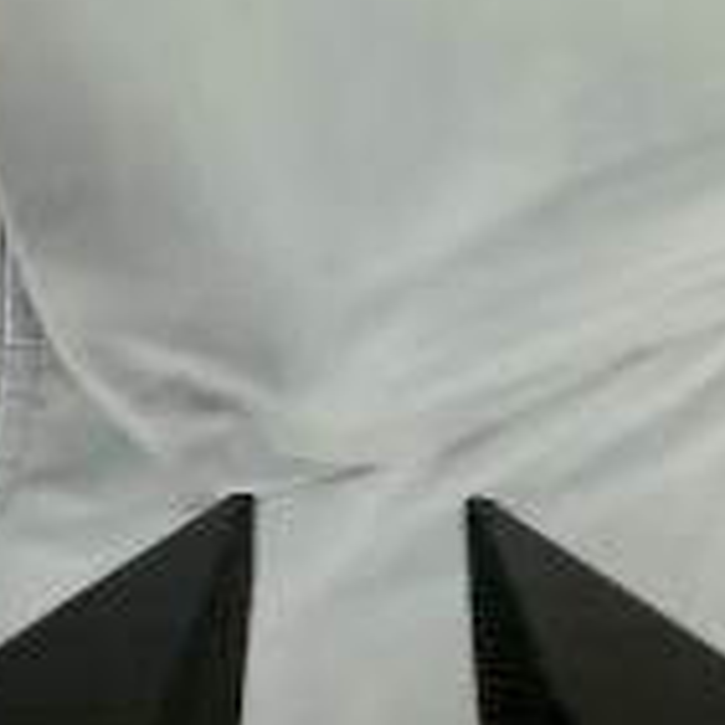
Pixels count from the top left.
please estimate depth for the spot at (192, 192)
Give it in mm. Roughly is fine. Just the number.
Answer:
223
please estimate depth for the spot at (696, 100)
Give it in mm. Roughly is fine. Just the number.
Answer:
247
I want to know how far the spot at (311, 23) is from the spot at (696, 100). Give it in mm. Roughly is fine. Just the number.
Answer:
83
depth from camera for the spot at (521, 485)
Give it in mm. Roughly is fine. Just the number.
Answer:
279
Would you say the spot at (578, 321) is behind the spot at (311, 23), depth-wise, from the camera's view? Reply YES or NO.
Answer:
YES
